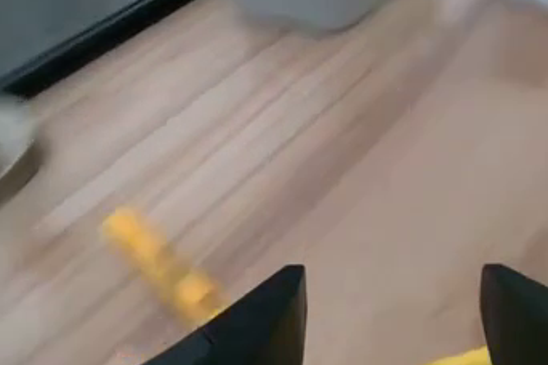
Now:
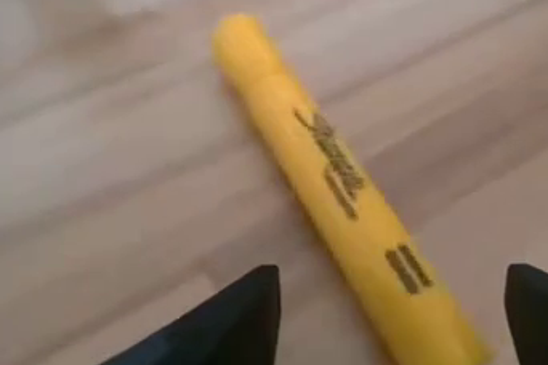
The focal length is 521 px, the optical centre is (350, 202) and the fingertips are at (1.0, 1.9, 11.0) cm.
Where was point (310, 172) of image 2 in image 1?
[167, 279]
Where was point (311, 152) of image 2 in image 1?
[169, 270]
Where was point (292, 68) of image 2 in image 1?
[154, 228]
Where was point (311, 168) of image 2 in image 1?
[169, 279]
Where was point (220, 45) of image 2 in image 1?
[110, 231]
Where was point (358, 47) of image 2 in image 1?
[192, 204]
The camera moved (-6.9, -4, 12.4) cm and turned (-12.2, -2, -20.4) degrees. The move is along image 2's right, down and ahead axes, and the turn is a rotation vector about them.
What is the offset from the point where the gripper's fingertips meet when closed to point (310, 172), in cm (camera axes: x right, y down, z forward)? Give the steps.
Match in image 1: (167, 279)
Lens distortion: small
Corrected for the turn = (167, 279) rotated by (12.2, 2, 20.4) degrees = (190, 105)
Parallax in x = 190 - 310 = -120 px
Pixels from centre = 190 - 350 = -160 px
Depth = (focal length · move right - pixels from centre · move ahead) / parallax = (521 · (-6.9) - (-160) · 12.4) / (-120) = (-3594.9 - (-1984)) / (-120) = -1610.9 / (-120) = 13.4 cm
Right of the camera = (x - centre x) · depth / focal length = (310 - 350) · 13.4 / 521 = -1.0 cm
Down from the camera = (y - centre y) · depth / focal length = (172 - 202) · 13.4 / 521 = -0.8 cm
Offset = (right, down, depth) - fingertips = (-1.0, -0.8, 13.4) - (1.0, 1.9, 11.0) = (-2.0, -2.7, 2.4) cm
If I closed now, would that point be between the fingertips? no
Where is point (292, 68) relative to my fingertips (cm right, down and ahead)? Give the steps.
Match in image 1: (154, 228)
Lens distortion: small
Corrected for the turn = (154, 228) rotated by (12.2, 2, 20.4) degrees = (192, 51)
Parallax in x = 192 - 292 = -100 px
Pixels from centre = 192 - 350 = -158 px
Depth = (focal length · move right - pixels from centre · move ahead) / parallax = (521 · (-6.9) - (-158) · 12.4) / (-100) = (-3594.9 - (-1959.2)) / (-100) = -1635.7 / (-100) = 16.4 cm
Right of the camera = (x - centre x) · depth / focal length = (292 - 350) · 16.4 / 521 = -1.8 cm
Down from the camera = (y - centre y) · depth / focal length = (68 - 202) · 16.4 / 521 = -4.2 cm
Offset = (right, down, depth) - fingertips = (-1.8, -4.2, 16.4) - (1.0, 1.9, 11.0) = (-2.8, -6.1, 5.4) cm
If I closed now, would that point be between the fingertips? no
